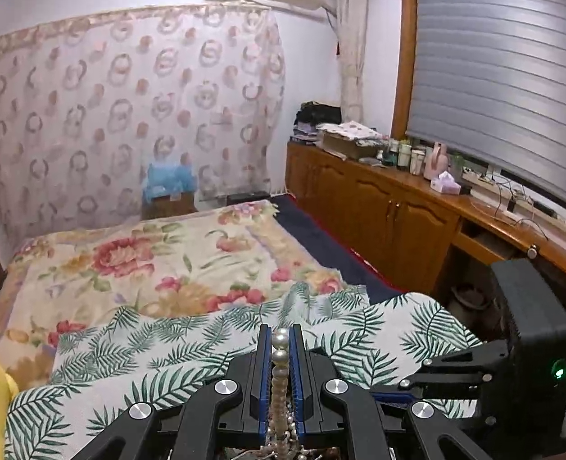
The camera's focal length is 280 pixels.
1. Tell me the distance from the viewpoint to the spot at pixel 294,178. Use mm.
That's 2263 mm.
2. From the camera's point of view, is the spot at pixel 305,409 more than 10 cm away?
no
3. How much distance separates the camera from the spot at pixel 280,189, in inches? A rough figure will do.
The depth is 94 in.
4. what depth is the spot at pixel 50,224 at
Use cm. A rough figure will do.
It's about 147 cm away.
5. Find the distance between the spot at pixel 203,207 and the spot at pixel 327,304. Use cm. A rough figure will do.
Around 157 cm.
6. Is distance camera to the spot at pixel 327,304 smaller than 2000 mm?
yes
